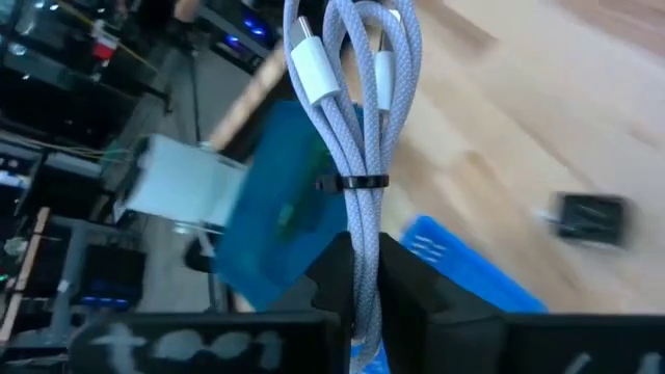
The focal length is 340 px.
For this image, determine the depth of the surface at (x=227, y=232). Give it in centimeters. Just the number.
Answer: 47.5
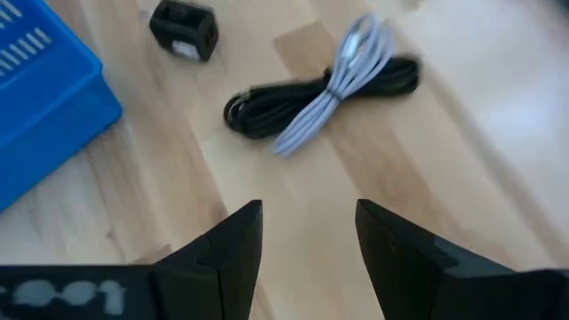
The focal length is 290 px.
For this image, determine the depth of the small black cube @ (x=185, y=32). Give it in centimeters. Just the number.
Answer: 20.7
